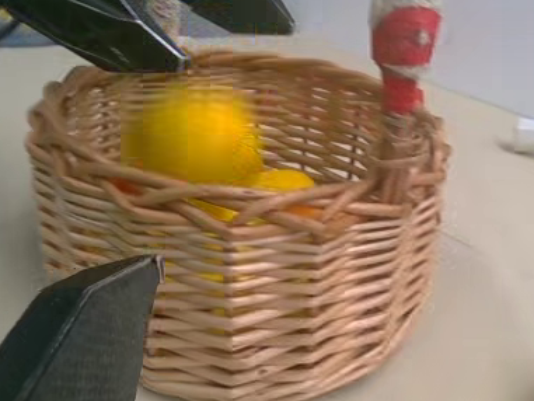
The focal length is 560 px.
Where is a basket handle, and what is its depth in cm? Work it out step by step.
Position in the image: (404, 21)
Opposite edges: (373, 56), (430, 56)
Apparent size = 430 - 373 = 57 px
Physical size ≈ 1.8 cm
Depth = focal length × physical size / apparent size = 560 × 1.8 / 57 = 17.7 cm
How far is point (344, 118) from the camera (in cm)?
33.0
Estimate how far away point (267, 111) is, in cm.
34.8
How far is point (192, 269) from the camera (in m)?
0.188
